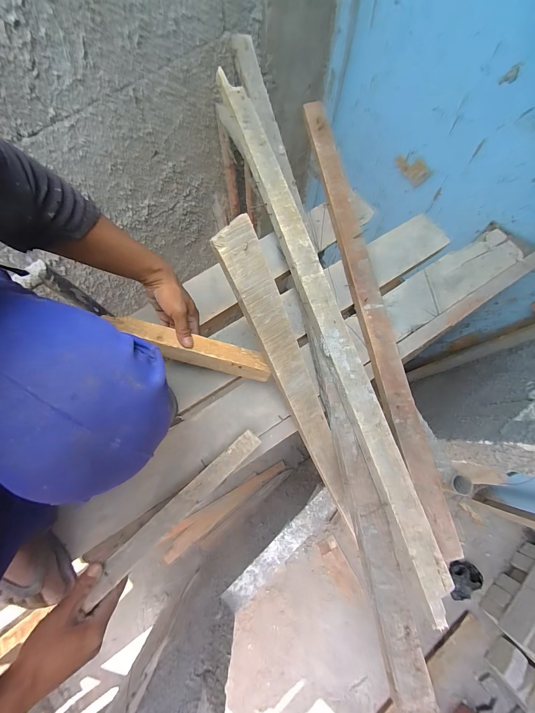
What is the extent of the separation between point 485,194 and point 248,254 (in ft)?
3.375

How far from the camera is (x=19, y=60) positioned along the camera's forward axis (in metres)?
0.556

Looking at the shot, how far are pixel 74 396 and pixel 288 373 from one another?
0.334 meters

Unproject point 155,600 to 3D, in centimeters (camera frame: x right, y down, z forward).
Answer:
(-77.6, 167.1, 203.0)

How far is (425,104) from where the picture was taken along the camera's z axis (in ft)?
3.006

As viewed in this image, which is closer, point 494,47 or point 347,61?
point 494,47

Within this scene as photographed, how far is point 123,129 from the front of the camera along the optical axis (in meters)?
0.770

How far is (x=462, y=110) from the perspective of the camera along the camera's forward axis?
2.831 feet

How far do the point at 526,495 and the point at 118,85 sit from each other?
2775mm

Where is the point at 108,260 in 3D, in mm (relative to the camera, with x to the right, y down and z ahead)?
(-224, -136, 401)

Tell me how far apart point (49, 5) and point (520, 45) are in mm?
1041

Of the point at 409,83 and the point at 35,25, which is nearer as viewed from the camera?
the point at 35,25

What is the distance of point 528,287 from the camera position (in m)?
1.071

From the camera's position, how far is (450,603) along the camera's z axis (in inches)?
81.16

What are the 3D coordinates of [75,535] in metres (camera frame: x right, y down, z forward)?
(-0.350, 0.322, 0.528)

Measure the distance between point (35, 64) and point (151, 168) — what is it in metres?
0.349

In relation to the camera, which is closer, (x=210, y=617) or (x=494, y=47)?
(x=494, y=47)

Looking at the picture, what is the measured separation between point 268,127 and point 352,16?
1.913ft

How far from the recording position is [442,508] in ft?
1.790

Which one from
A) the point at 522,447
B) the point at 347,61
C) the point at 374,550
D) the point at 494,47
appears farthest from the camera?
the point at 347,61

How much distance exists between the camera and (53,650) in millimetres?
354

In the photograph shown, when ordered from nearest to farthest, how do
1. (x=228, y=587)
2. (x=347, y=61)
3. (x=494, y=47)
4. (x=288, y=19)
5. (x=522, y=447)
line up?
(x=522, y=447), (x=494, y=47), (x=288, y=19), (x=347, y=61), (x=228, y=587)

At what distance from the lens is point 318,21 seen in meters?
0.894
